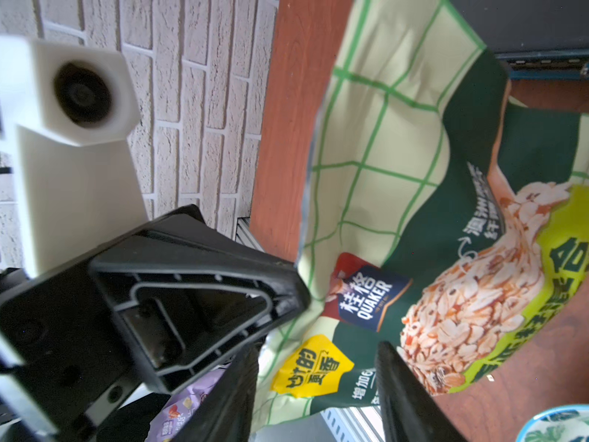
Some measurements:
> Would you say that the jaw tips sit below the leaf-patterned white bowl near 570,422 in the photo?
No
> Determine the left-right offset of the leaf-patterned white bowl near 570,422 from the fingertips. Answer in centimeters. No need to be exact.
Right by 16 cm
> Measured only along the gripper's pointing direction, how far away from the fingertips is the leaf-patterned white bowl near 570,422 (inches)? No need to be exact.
1 in
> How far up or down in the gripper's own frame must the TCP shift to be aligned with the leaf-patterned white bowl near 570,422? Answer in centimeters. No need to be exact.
Down by 9 cm
